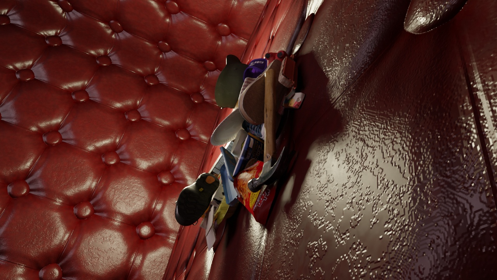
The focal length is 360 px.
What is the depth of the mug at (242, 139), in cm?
117.6
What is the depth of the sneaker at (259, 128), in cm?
104.4
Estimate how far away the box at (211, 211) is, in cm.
109.7
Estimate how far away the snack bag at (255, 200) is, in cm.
86.3
